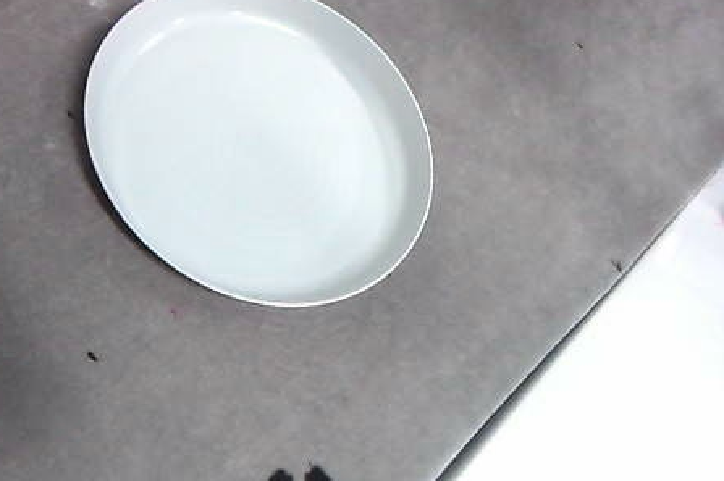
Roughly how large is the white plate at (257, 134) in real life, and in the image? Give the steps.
Actual size ≈ 18.8 cm
Opposite edges: (130, 12), (389, 271)
Size in pixels = sqrt((389 - 130)^2 + (271 - 12)^2) = 366 px
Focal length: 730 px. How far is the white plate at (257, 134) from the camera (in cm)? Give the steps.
Distance = focal length * actual size / size in pixels = 730 * 18.8 / 366 = 37.5 cm
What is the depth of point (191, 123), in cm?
38.2
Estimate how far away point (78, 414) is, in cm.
32.3
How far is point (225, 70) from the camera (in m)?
0.398
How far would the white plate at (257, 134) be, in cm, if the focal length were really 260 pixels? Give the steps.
Distance = focal length * actual size / size in pixels = 260 * 18.8 / 366 = 13.4 cm
